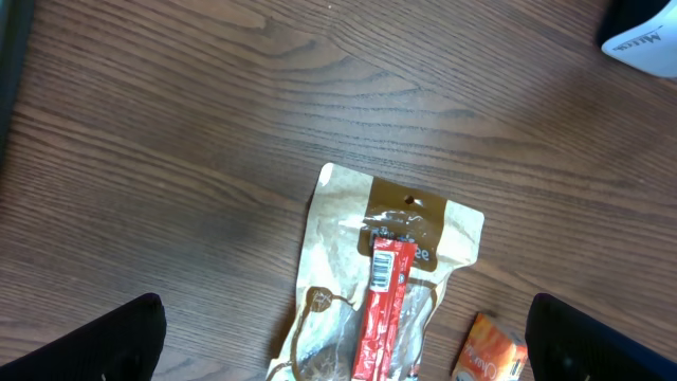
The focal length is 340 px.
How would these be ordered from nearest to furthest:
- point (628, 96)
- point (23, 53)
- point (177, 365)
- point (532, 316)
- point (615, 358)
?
1. point (615, 358)
2. point (532, 316)
3. point (23, 53)
4. point (177, 365)
5. point (628, 96)

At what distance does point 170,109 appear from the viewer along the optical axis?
0.836 feet

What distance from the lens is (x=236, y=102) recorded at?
0.262 m

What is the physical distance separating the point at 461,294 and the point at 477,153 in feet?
0.434

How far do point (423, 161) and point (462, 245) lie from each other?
8.0 cm

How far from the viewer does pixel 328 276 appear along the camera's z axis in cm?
28.0

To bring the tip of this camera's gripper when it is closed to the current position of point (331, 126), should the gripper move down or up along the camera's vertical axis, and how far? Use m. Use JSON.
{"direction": "up", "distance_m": 0.086}

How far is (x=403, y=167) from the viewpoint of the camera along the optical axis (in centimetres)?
29.2

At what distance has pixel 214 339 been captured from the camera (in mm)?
292

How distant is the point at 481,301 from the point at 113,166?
0.337 metres

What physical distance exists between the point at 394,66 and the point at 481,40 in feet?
0.260

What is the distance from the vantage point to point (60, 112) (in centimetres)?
24.3

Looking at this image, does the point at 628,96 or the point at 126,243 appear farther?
the point at 628,96

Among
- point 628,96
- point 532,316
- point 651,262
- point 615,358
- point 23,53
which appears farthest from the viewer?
point 651,262

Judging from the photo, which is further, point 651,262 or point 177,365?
point 651,262

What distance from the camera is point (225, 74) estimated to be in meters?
0.257

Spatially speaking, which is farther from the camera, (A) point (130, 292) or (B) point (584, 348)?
(A) point (130, 292)

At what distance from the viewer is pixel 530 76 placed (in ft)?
0.974

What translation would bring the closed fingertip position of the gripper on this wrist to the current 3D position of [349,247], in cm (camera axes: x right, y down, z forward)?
(0.8, 1.0, 17.7)

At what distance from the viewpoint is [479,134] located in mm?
298

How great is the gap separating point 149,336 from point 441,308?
28.4cm

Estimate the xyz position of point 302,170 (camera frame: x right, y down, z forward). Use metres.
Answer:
(-0.031, -0.017, 0.279)

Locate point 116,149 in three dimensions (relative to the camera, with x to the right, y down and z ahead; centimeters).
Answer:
(-16.6, -3.1, 25.3)

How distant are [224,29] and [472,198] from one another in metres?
0.246

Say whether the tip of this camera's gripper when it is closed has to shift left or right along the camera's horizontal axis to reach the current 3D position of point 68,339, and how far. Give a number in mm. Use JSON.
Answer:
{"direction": "left", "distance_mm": 55}

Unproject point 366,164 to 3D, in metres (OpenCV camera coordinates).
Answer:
(0.022, -0.022, 0.287)

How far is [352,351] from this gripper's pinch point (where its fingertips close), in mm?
214
